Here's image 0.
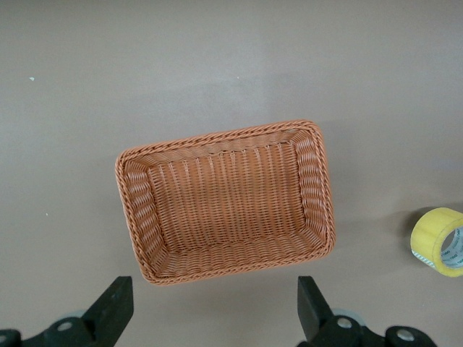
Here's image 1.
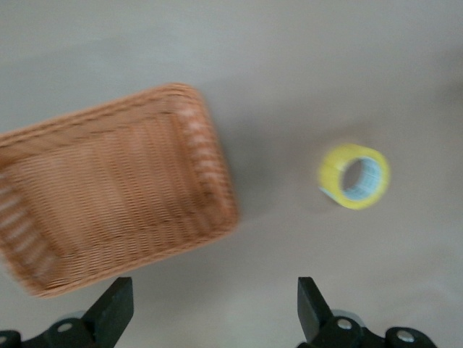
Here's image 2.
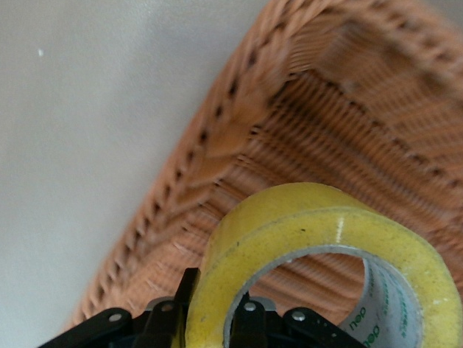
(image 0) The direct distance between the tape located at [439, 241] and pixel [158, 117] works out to 503 millimeters.
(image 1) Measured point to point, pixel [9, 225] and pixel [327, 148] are 493 millimeters apart.
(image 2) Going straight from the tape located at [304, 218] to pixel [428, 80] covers 89 millimeters.
